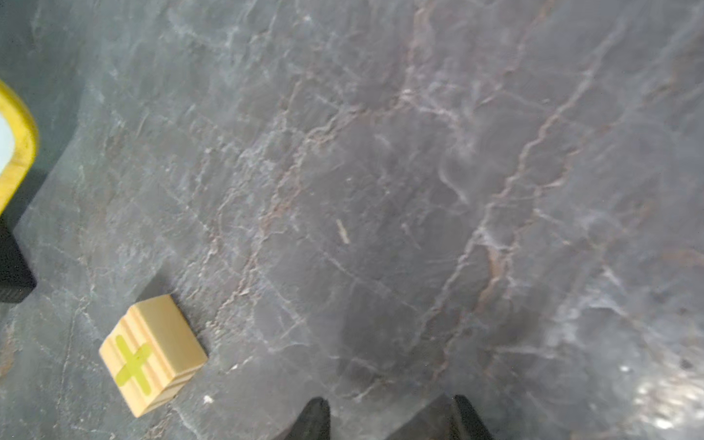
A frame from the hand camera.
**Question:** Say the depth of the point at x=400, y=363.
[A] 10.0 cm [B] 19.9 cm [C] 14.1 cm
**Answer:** A

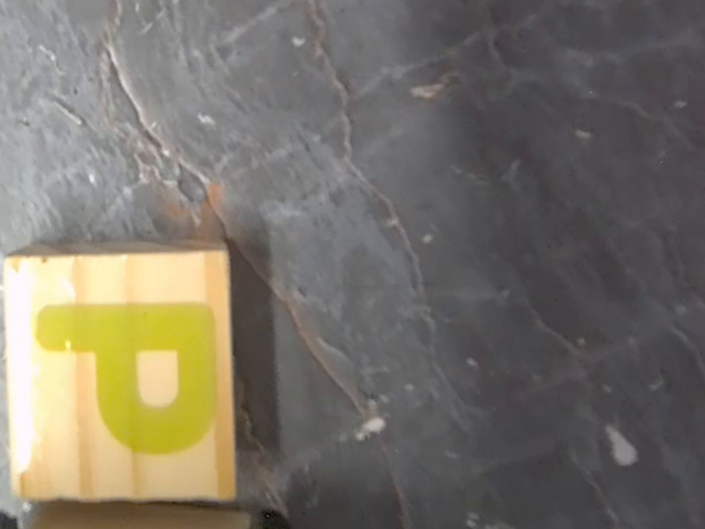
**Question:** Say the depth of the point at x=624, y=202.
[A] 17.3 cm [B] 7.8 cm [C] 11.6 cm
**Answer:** C

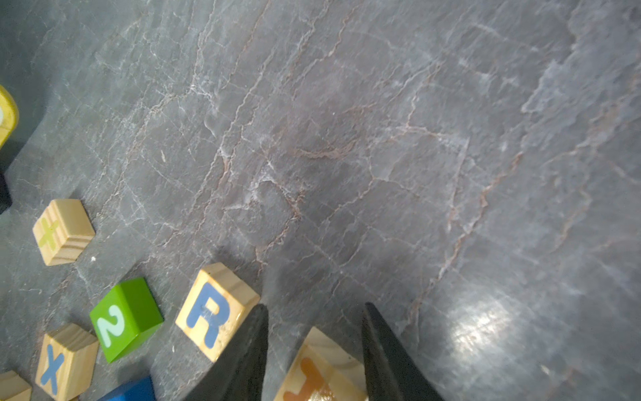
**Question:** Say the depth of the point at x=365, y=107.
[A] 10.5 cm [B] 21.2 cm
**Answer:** A

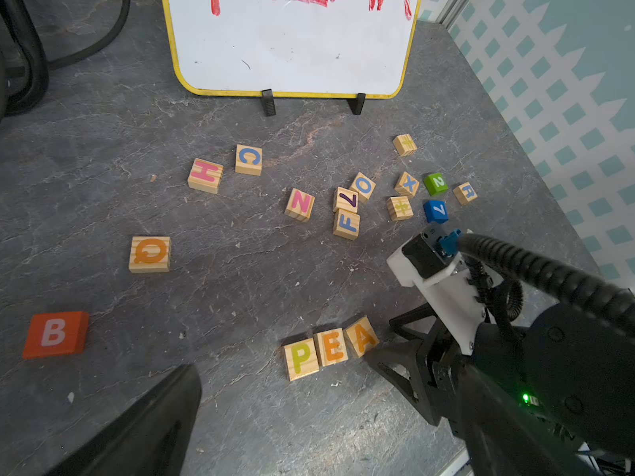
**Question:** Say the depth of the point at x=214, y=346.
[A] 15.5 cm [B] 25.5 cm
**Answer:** B

